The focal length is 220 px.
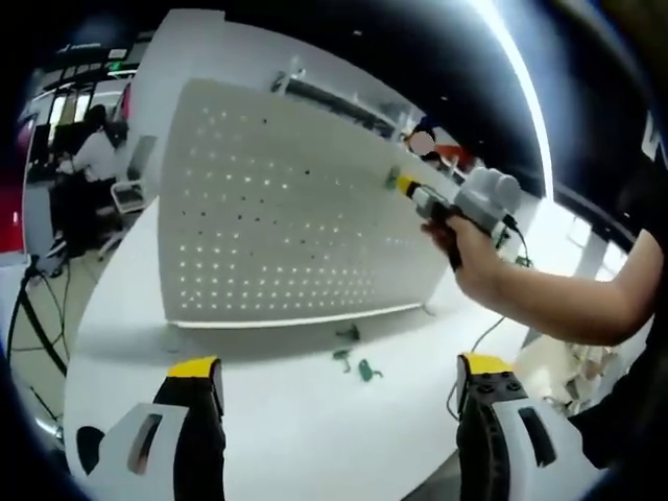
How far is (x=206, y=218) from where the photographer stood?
0.248 metres

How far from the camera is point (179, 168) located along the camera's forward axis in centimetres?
19.9

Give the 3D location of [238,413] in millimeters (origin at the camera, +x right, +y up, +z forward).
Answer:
(-132, -210, 218)

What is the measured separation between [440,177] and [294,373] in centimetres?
47.2

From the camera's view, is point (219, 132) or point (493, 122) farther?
point (493, 122)

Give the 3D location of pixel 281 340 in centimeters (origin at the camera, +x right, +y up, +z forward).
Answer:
(-10.2, -15.4, 37.4)

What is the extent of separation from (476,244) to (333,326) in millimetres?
335

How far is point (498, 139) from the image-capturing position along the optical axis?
9.285ft

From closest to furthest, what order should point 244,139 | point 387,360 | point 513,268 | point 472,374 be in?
point 472,374, point 513,268, point 244,139, point 387,360

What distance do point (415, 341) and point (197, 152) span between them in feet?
1.854

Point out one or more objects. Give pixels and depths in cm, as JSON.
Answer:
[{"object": "white perforated mounting plate", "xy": [282, 209], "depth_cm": 29.7}, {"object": "green hook", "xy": [391, 175], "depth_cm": 35.6}, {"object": "white table", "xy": [302, 416], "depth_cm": 25.0}]

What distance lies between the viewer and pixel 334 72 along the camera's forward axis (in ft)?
7.121

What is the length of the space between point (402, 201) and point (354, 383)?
0.340m

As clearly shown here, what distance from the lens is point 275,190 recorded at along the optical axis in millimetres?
278

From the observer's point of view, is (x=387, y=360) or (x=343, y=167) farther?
(x=387, y=360)

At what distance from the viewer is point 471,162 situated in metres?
3.797

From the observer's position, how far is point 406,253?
0.486 meters

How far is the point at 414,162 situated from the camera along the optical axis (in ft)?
1.195
